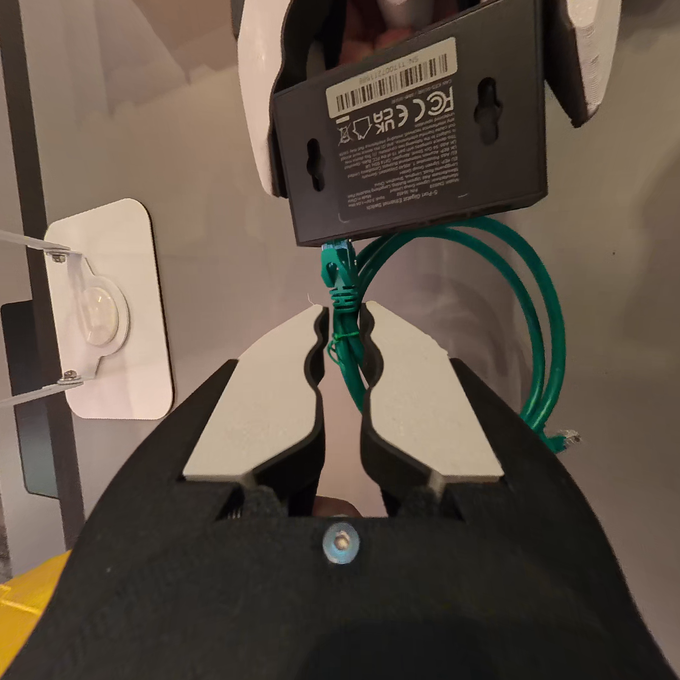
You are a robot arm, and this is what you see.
Give an estimate of the distance between point x=522, y=471 and the switch located at x=409, y=133. Measure in cm.
9.6 centimetres
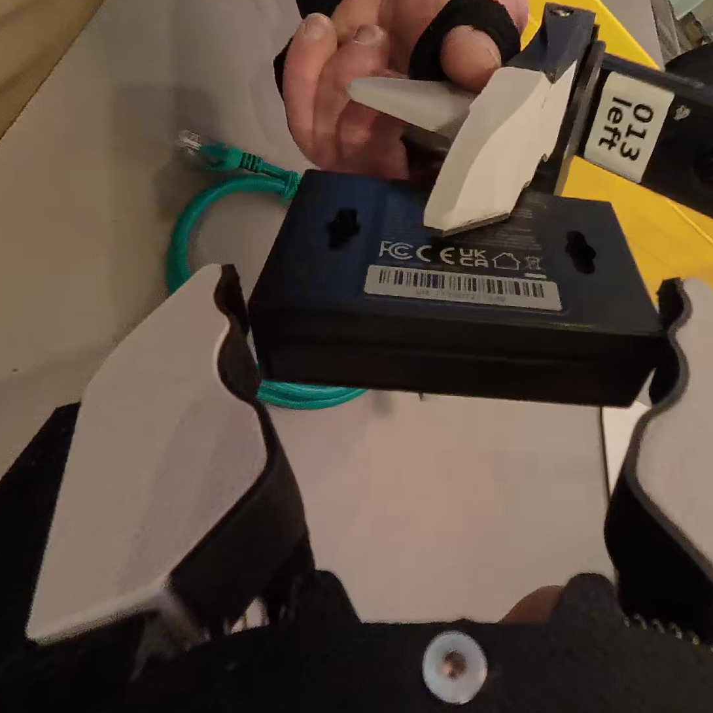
Give an estimate of the distance between the grey table located at x=28, y=290 and point x=33, y=629. Measure in cm.
18.9 centimetres
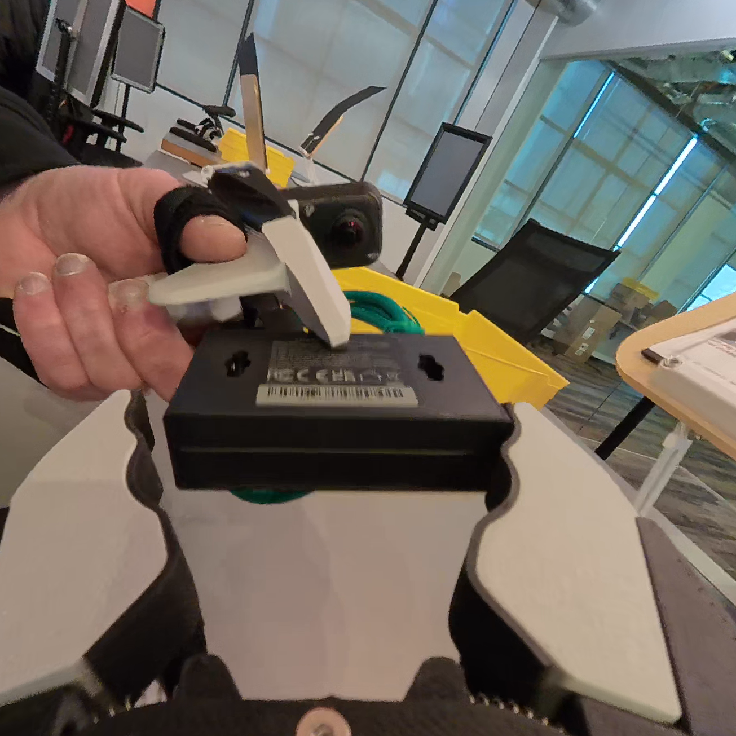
Give an estimate of the distance between the switch located at x=338, y=400 and point x=661, y=583. Measure in cm.
7.4 centimetres
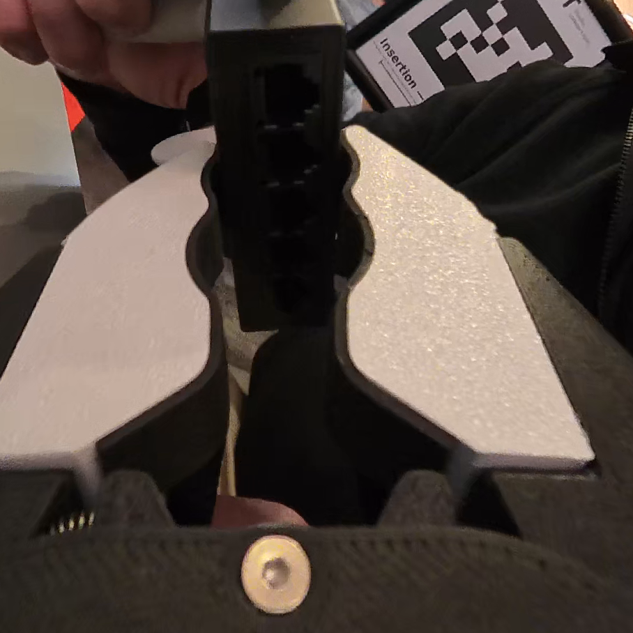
Give an estimate of the distance between point x=297, y=10 and the black switch located at x=291, y=95. Measure in cm.
1.5 centimetres
